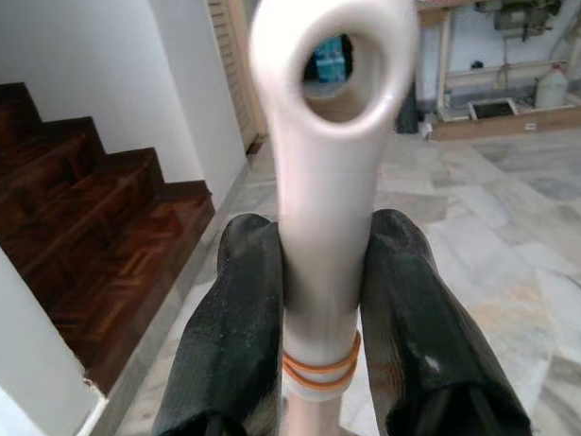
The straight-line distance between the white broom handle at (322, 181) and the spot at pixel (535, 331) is 108.6 cm.
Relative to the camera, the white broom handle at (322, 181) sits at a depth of 6.9 cm.
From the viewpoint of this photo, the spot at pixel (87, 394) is 82.1 cm away.
